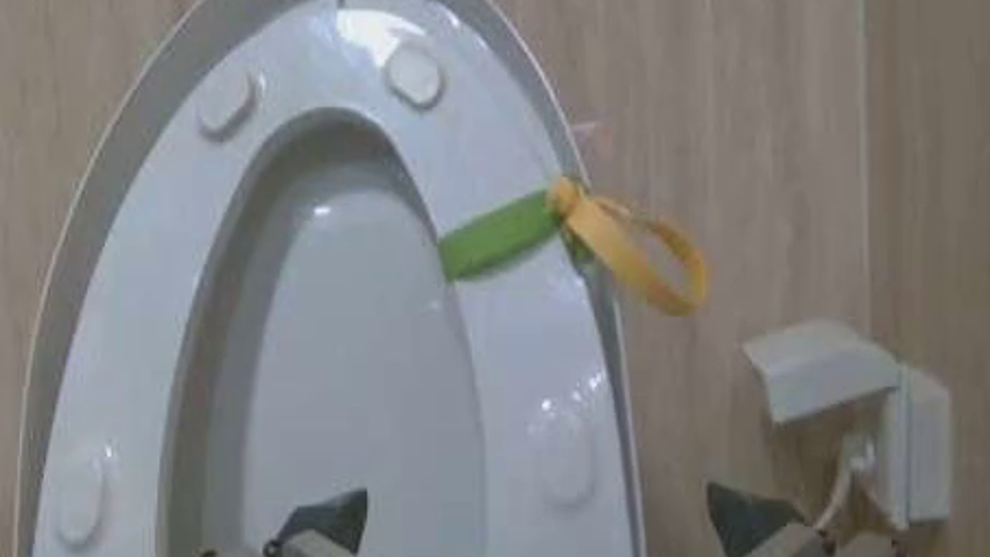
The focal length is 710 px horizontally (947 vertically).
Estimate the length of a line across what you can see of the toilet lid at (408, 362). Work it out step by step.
True size: about 37.3 cm
Opposite edges: (28, 378), (622, 354)
Size in the image = sqrt((622 - 28)^2 + (378 - 354)^2) = 594 px
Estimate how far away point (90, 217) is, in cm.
47.5
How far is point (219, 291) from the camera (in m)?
0.470
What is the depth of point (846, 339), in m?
0.656
